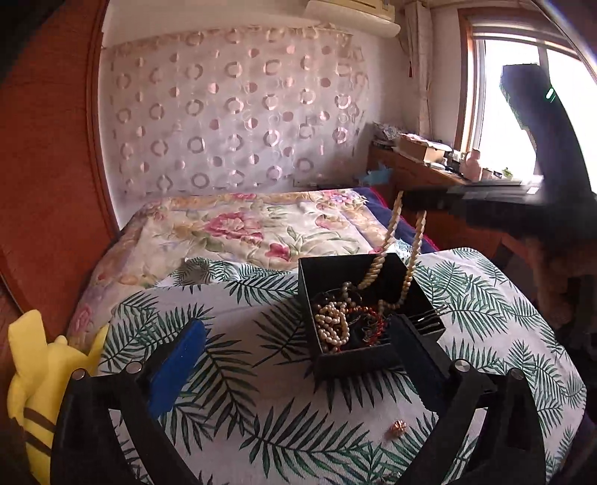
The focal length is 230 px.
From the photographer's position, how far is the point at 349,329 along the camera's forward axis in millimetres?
236

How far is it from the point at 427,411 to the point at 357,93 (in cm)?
228.3

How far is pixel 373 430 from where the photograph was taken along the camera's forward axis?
0.505ft

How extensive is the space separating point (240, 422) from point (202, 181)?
200.4 cm

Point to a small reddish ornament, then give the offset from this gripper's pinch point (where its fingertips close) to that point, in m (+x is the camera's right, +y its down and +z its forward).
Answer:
[398, 426], offset (0.093, 0.125, 0.022)

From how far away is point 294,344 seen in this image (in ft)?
0.771

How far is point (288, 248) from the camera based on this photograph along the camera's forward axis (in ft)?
2.917

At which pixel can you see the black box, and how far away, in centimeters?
(368,309), 23.8 centimeters

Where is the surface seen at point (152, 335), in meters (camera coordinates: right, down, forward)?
(-0.176, 0.098, 0.223)

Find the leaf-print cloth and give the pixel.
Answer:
(261, 410)

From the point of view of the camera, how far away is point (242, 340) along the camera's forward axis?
23.6cm

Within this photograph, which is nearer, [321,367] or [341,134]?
[321,367]

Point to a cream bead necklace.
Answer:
(390, 238)

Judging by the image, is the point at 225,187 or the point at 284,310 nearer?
the point at 284,310

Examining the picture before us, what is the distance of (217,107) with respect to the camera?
1503mm

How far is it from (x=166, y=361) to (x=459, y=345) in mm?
308

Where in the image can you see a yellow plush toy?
[36, 388]

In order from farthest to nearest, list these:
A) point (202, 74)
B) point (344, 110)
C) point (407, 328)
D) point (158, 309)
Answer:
point (344, 110)
point (202, 74)
point (158, 309)
point (407, 328)

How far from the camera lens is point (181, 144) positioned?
157.8 cm

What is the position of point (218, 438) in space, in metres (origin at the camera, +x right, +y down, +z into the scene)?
(-0.070, 0.161, 0.143)

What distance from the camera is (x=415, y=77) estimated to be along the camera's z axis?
1.461 m

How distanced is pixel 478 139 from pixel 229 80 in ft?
7.100
